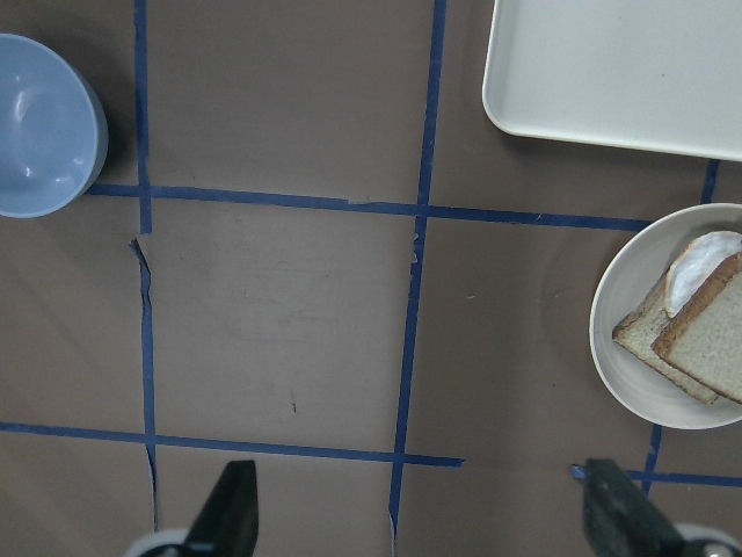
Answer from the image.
distance from fingertips to the bread @ column 699, row 341 (cm): 37.3
the plate @ column 645, row 258 distance from lens (cm): 46.5
TCP centering move for the plate @ column 645, row 258 (cm; use signs: + is right and up): (+21.9, +4.2)
